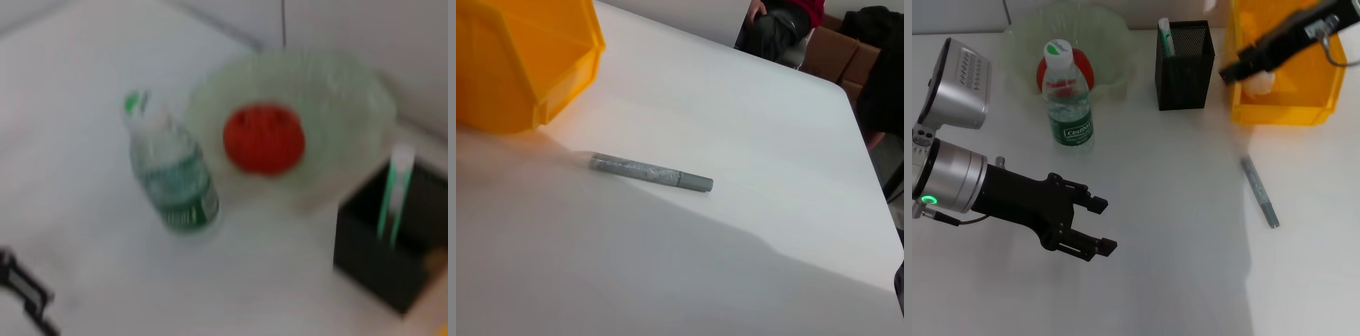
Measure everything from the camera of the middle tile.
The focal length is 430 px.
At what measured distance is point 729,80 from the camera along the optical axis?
0.604 meters

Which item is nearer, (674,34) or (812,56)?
(674,34)

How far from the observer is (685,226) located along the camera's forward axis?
0.351m

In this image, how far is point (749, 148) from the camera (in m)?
0.478

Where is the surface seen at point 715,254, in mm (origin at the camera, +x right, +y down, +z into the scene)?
(32, 67, 337)

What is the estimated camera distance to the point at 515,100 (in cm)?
33.2

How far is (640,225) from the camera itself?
338mm

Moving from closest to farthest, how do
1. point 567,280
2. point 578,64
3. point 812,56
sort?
point 567,280 → point 578,64 → point 812,56

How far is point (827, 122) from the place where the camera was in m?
0.588

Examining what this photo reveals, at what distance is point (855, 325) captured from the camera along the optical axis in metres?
0.322

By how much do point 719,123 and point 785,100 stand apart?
15.5 centimetres

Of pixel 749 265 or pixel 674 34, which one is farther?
pixel 674 34

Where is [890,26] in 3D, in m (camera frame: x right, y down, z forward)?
(1.208, -0.810, 2.418)

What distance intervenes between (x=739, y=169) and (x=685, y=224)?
11.4cm

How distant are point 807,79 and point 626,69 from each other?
31.6 centimetres

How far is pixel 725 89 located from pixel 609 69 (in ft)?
0.522

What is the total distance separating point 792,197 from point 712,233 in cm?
11.6

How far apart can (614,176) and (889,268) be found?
0.846 feet

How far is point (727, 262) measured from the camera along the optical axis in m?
0.334

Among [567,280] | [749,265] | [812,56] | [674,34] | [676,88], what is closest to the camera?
[567,280]

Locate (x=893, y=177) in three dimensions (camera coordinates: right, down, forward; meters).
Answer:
(0.734, 0.025, 1.448)

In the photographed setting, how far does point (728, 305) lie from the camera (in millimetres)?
302
